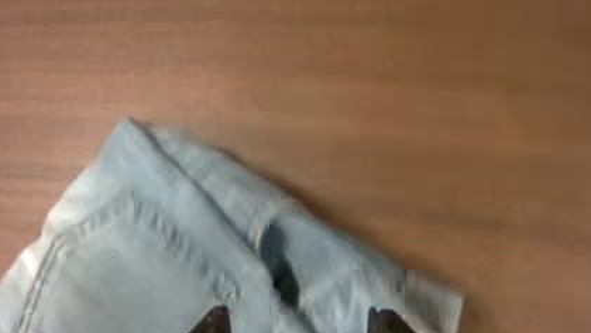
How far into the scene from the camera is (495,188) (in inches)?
10.86

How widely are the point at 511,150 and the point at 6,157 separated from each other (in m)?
0.38

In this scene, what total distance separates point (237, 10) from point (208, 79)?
0.201 ft

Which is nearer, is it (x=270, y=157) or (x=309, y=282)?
(x=309, y=282)

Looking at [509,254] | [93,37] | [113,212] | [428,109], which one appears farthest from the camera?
[93,37]

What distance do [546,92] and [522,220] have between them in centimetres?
8.5

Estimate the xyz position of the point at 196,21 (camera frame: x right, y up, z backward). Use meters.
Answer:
(-0.078, 0.115, -0.366)

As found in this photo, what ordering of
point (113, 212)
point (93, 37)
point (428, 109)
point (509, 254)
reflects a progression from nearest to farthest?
point (509, 254) < point (428, 109) < point (113, 212) < point (93, 37)

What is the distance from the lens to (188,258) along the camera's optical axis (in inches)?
12.23

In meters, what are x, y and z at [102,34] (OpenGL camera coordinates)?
(-0.162, 0.111, -0.387)

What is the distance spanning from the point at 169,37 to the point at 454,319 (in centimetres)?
29.2

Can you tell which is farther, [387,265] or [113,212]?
[113,212]

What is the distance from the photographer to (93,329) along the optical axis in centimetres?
31.3

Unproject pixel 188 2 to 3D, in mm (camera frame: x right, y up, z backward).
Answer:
(-87, 134, -374)

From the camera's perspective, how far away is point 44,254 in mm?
331

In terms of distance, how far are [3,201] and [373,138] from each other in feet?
0.95

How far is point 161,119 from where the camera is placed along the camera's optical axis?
1.143 ft

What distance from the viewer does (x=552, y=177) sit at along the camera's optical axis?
26.9 cm

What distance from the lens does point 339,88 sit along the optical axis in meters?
0.32

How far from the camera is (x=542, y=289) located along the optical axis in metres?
0.25

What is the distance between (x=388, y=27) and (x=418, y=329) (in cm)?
20.3

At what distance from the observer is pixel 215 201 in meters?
0.32

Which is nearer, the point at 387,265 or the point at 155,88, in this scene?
the point at 387,265
